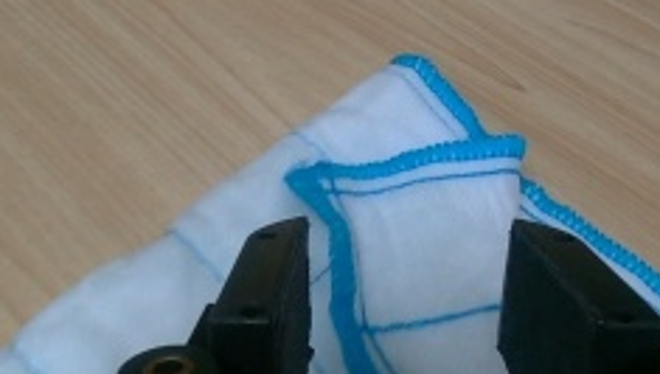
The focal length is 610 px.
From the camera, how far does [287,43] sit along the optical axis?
219mm

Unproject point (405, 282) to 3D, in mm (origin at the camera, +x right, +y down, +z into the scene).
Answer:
(18, 23, 144)

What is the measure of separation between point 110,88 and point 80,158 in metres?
0.030

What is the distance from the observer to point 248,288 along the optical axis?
0.081 m

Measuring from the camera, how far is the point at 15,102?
19.5cm

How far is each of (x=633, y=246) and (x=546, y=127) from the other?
0.160 ft

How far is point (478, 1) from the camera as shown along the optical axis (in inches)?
9.53

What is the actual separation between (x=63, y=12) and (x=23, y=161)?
0.068 metres

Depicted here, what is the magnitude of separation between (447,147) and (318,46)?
2.81 inches

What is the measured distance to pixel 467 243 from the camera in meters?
0.156

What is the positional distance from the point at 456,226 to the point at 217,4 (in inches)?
5.06

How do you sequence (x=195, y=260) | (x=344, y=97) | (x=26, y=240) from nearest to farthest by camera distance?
(x=195, y=260), (x=26, y=240), (x=344, y=97)

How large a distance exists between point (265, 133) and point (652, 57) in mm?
148

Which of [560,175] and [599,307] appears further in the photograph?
[560,175]

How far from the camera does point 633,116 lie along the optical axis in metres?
0.207

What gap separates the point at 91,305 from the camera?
0.137 meters

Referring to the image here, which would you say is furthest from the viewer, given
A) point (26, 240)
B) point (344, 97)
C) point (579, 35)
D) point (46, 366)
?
point (579, 35)

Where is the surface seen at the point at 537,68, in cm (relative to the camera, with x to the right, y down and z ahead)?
(7.4, -4.2, 22.0)

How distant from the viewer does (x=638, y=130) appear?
8.02 inches

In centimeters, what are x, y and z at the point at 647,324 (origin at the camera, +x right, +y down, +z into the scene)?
(3.7, 1.6, 6.9)

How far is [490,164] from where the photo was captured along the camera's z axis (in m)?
0.169

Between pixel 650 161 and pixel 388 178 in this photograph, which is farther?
pixel 650 161
